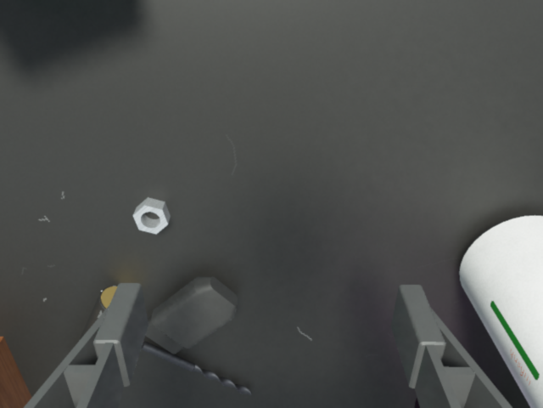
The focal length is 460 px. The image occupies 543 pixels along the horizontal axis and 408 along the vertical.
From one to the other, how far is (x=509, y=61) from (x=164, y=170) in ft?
0.457

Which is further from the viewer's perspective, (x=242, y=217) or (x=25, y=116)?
(x=242, y=217)

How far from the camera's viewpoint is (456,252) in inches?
8.47

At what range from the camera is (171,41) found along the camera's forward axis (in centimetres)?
16.2

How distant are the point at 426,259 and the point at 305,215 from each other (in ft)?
0.209

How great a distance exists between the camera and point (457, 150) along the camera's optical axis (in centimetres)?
18.7

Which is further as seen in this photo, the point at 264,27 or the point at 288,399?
the point at 288,399

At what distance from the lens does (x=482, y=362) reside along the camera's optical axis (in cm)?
25.6

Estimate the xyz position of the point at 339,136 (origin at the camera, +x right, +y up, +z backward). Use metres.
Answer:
(0.027, 0.027, -0.183)

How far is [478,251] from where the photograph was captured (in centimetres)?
20.1

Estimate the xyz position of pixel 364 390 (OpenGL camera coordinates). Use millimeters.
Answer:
(54, -108, -266)

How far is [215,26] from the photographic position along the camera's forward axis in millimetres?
160

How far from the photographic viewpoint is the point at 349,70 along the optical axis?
0.556 feet

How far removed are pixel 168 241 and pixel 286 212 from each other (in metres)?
0.055

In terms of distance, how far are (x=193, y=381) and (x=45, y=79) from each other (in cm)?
17.5

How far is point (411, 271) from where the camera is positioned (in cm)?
22.0

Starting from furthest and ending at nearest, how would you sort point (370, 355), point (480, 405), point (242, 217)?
1. point (370, 355)
2. point (242, 217)
3. point (480, 405)
